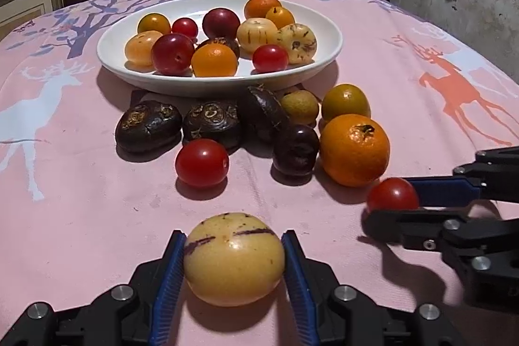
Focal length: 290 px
> Relative to the red apple at (219, 22), does the red tomato at (201, 164) belong to the foreground or the background of the shot?
The foreground
> Suppose the picture is rotated 270 degrees clockwise. Is the white oval dish at (110, 48) then in the bottom or top half?
Bottom
